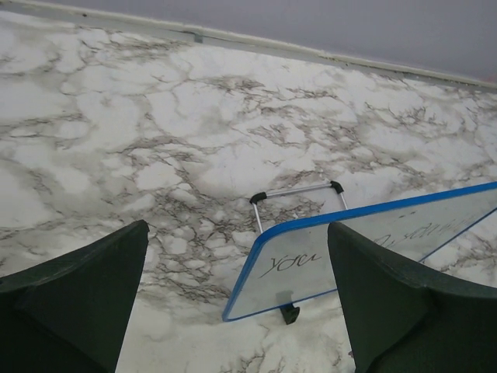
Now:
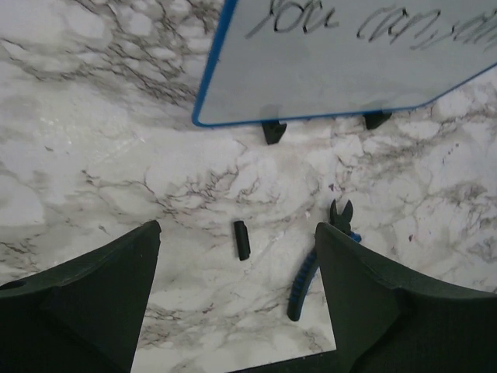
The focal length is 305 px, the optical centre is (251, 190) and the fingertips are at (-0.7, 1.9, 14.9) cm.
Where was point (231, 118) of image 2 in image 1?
[254, 309]
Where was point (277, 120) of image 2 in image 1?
[291, 303]
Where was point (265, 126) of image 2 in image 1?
[283, 310]
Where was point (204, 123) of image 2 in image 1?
[233, 318]
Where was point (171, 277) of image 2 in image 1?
out of view
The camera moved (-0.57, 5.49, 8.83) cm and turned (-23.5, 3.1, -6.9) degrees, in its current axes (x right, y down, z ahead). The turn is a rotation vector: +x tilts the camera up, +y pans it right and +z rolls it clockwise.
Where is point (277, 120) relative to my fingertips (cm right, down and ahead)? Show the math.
Same point in image 1: (291, 303)
Lens distortion: small
Without the rotation = (291, 303) rotated by (23.5, -3.1, 6.9) degrees = (267, 176)
Disparity in y = 176 - 120 = 56 px
Pixels from centre = 176 - 190 = -14 px
Depth = (focal length * move down - pixels from centre * move ahead) / disparity = (305 * 5.49 - (-14) * 8.83) / 56 = (1674.45 - (-123.62)) / 56 = 1798.07 / 56 = 32.1 cm
Right of the camera = (x - centre x) * depth / focal length = (277 - 251) * 32.1 / 305 = 2.7 cm
Down from the camera = (y - centre y) * depth / focal length = (120 - 190) * 32.1 / 305 = -7.4 cm
Offset = (right, down, depth) - fingertips = (2.7, -7.4, 32.1) - (-0.7, 1.9, 14.9) = (3.4, -9.3, 17.2) cm
Between the fingers? no
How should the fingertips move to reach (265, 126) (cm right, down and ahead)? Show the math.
Same point in image 1: (283, 310)
Lens distortion: small
Without the rotation = (283, 310) rotated by (23.5, -3.1, 6.9) degrees = (258, 181)
Disparity in y = 181 - 126 = 55 px
Pixels from centre = 181 - 190 = -9 px
Depth = (focal length * move down - pixels from centre * move ahead) / disparity = (305 * 5.49 - (-9) * 8.83) / 55 = (1674.45 - (-79.47)) / 55 = 1753.92 / 55 = 31.9 cm
Right of the camera = (x - centre x) * depth / focal length = (265 - 251) * 31.9 / 305 = 1.5 cm
Down from the camera = (y - centre y) * depth / focal length = (126 - 190) * 31.9 / 305 = -6.7 cm
Offset = (right, down, depth) - fingertips = (1.5, -6.7, 31.9) - (-0.7, 1.9, 14.9) = (2.2, -8.6, 17.0) cm
Between the fingers? no
